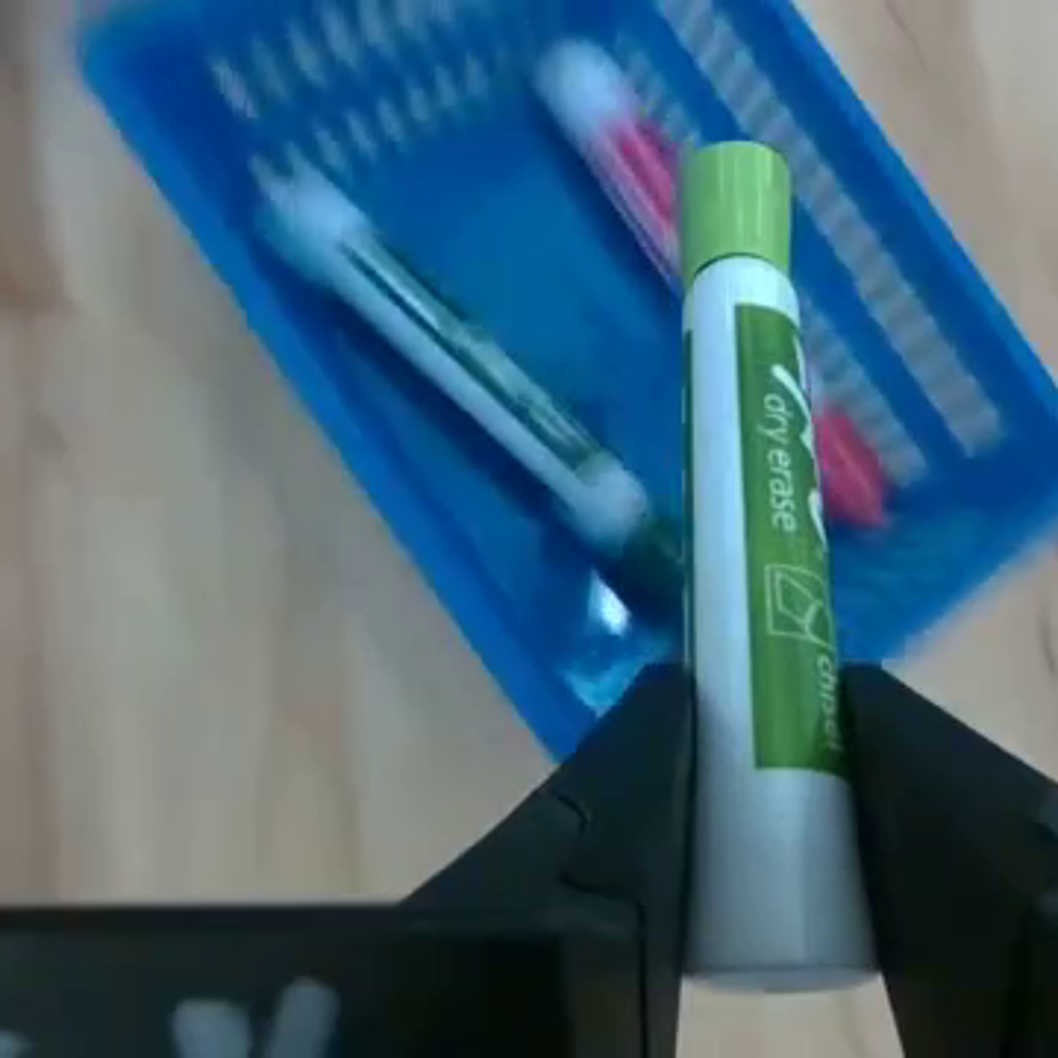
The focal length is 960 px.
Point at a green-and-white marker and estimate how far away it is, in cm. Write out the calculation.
Location: (451, 351)
Edges: (265, 167), (669, 582)
Size in the image = sqrt((669 - 265)**2 + (582 - 167)**2) = 579 px
Physical size ~ 11.0 cm
Depth = focal length * physical size / size in the image = 960 * 11.0 / 579 = 18.2 cm
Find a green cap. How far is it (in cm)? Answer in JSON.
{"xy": [736, 213], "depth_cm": 12.4}
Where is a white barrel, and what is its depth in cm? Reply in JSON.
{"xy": [765, 780], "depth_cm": 8.7}
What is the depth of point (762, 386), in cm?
11.1
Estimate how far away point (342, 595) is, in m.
0.194
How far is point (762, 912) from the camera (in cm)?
8.1
